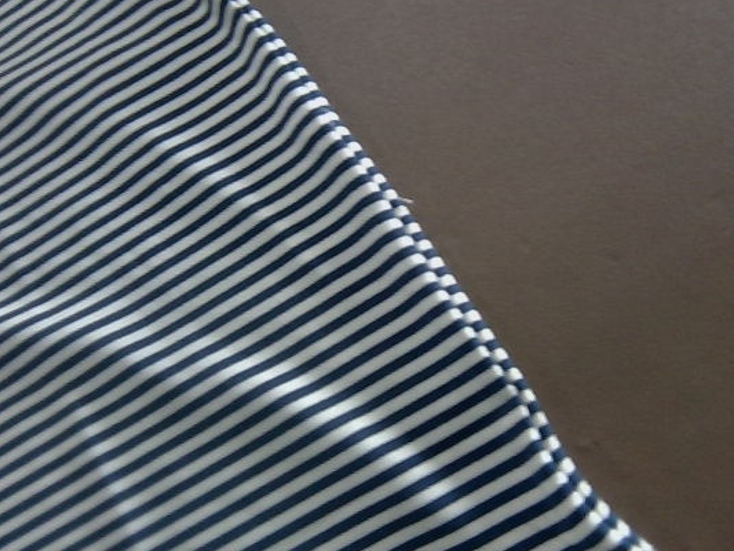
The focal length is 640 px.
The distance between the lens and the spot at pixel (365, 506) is 17.5 centimeters.
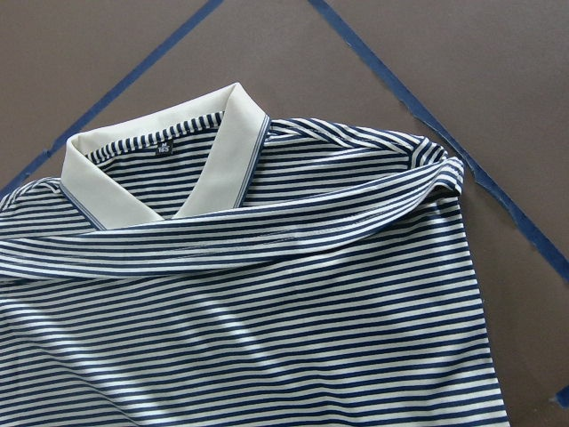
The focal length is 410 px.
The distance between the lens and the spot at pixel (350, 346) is 29.4 centimeters.
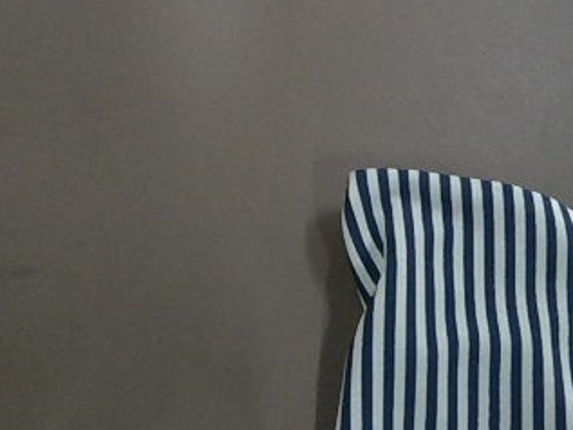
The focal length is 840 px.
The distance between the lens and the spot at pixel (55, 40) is 27.4 centimeters.
